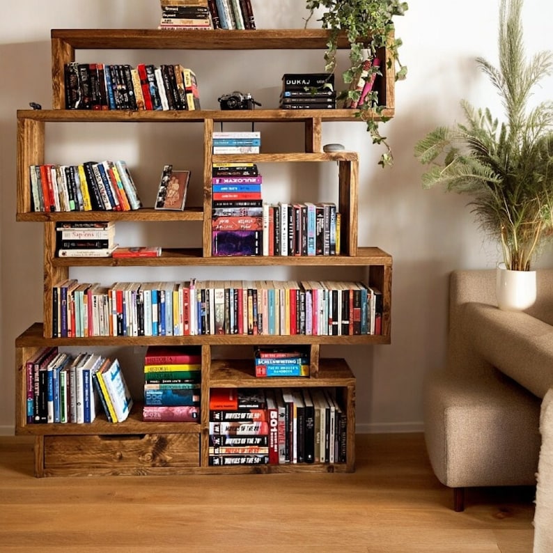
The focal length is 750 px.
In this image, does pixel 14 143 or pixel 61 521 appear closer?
pixel 61 521

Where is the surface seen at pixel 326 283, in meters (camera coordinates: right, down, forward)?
(0.21, 0.03, 3.08)

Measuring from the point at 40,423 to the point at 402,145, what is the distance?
188cm

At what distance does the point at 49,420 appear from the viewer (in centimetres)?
289

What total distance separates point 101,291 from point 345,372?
3.39 ft

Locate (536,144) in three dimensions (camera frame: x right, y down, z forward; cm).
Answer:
(98, -50, 279)

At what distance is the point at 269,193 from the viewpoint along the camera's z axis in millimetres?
3221

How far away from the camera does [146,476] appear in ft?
9.59

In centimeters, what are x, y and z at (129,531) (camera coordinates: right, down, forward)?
(-49, 84, 246)

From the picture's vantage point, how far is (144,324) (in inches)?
115

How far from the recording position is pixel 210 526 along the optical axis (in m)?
2.50

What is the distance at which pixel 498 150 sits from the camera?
2.89 meters

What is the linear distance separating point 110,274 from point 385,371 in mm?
1293

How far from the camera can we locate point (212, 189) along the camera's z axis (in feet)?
9.39

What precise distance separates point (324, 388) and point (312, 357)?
326 millimetres

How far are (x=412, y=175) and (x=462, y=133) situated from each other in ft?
1.36

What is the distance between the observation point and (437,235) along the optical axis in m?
3.29

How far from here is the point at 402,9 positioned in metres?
2.75

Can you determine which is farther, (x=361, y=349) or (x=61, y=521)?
(x=361, y=349)

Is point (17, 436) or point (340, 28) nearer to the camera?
point (340, 28)

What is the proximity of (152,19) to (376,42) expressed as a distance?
3.20 feet
